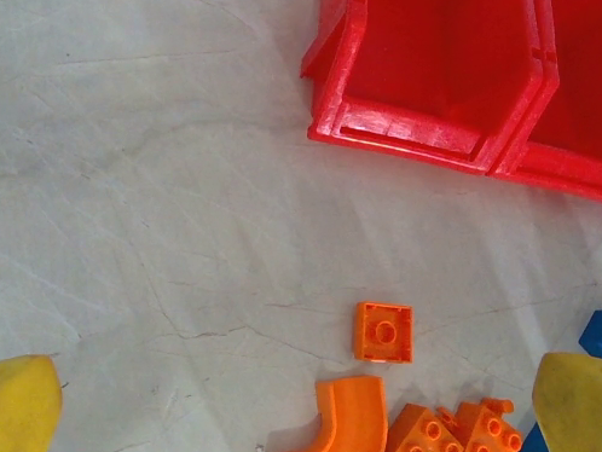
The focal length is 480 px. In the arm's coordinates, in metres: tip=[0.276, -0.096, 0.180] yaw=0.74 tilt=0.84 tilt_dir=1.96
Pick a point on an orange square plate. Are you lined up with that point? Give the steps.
Orange square plate: pixel (385, 332)
Going straight down, the gripper lands at: (177, 367)
Gap right in the image: about 0.113 m
Gap up in the image: about 0.019 m
Image right, in the arm's axes = (cos(yaw), sin(yaw)) = (cos(0.74), sin(0.74)) = (0.738, 0.674)
Image up, in the arm's axes = (-sin(yaw), cos(yaw)) = (-0.674, 0.738)
Move = gap right * image right + gap up * image up = 0.113 * (0.738, 0.674) + 0.019 * (-0.674, 0.738) = (0.071, 0.090) m
Target = tip + move = (0.276, -0.096) + (0.071, 0.090) = (0.347, -0.006) m
Distance to move = sqrt(0.071^2 + 0.090^2) = 0.115 m
Lined up (within 0.02 m)? 0.115 >= 0.02, so no
